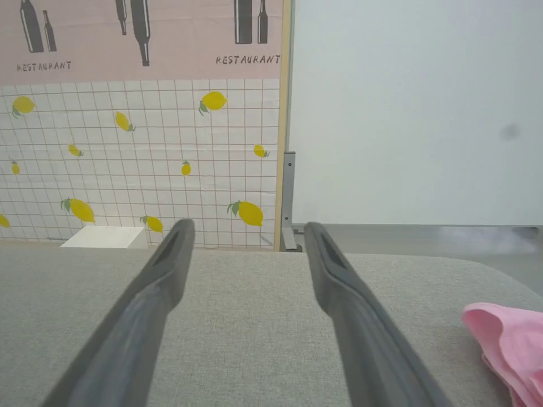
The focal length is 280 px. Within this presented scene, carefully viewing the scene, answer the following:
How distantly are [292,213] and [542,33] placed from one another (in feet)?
3.081

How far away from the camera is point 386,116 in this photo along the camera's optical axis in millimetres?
956

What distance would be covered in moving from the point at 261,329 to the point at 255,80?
2.210ft

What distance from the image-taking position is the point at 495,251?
1190 mm

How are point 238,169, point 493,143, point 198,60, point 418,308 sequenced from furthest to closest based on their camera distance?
point 493,143, point 238,169, point 198,60, point 418,308

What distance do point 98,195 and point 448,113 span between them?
1188mm

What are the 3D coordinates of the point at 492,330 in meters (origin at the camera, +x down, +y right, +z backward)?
(0.112, 0.193, -0.261)

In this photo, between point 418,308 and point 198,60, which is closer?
point 418,308

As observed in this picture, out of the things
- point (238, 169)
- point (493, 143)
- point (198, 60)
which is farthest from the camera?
point (493, 143)

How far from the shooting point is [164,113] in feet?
2.601

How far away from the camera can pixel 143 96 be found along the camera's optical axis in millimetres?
772

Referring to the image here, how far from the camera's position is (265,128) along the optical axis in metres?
0.818

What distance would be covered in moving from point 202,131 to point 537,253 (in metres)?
1.377

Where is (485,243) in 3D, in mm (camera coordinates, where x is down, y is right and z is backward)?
(158, 833, -1173)

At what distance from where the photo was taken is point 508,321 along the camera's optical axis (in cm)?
25.3

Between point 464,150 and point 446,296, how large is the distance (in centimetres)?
84.4

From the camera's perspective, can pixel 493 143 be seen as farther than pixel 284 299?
Yes

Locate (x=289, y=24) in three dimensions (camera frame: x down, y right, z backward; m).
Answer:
(-0.464, 0.046, -0.723)

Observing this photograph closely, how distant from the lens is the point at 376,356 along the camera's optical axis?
0.208 feet

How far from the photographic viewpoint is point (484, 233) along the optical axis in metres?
1.154

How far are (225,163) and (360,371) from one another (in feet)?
2.691

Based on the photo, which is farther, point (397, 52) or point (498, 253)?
point (498, 253)

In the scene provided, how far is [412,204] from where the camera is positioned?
1.089 meters
